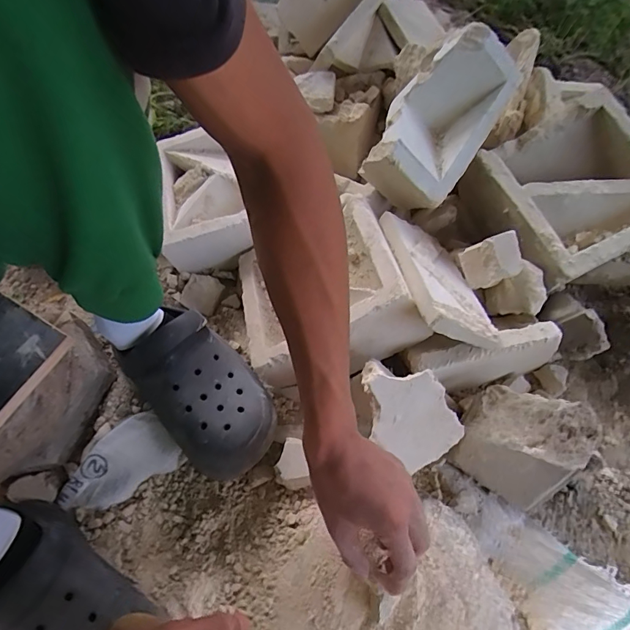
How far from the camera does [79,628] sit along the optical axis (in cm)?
34.2

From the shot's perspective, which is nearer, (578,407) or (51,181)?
(51,181)

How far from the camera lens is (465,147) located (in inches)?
20.32

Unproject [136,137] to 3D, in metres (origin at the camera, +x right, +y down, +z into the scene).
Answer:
(-0.106, -0.106, 0.243)

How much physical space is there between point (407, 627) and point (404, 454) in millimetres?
143

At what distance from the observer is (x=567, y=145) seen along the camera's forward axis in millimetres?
543

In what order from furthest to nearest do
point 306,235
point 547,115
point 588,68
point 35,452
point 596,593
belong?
point 588,68 → point 547,115 → point 35,452 → point 596,593 → point 306,235

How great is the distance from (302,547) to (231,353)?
0.737 ft

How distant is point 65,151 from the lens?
21.4 centimetres

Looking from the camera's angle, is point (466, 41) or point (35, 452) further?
point (466, 41)

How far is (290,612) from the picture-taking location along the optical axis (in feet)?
1.243

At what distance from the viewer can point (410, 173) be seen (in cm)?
49.3

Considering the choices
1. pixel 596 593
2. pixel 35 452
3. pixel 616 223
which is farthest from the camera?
pixel 616 223

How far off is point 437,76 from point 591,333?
1.226 feet

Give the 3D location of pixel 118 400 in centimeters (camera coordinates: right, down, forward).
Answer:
(-24.3, 10.6, 50.6)

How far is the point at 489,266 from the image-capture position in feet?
1.563

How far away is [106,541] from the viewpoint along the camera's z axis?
456 mm

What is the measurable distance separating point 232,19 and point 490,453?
0.425 m

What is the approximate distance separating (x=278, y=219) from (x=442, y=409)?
267mm

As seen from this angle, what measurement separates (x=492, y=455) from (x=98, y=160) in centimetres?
42.9

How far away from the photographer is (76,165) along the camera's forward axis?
22.5 centimetres

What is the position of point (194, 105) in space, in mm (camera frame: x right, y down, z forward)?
(-62, -109, 213)
